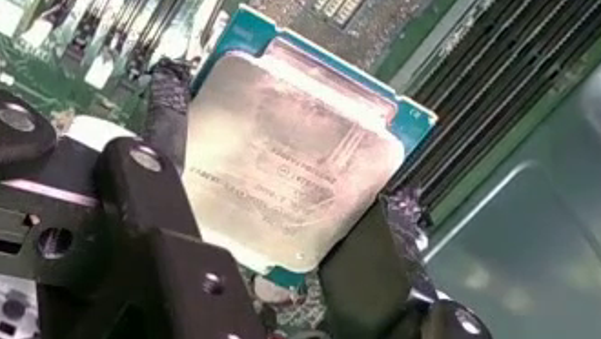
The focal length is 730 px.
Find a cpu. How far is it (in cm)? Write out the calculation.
Position in the image: (310, 139)
Edge pixels: (191, 101), (366, 205)
Apparent size = sqrt((366 - 191)**2 + (205 - 101)**2) = 204 px
Real size ~ 4.2 cm
Depth = focal length * real size / apparent size = 730 * 4.2 / 204 = 15.0 cm
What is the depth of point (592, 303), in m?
0.21
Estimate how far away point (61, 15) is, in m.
0.24
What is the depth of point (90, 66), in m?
0.24
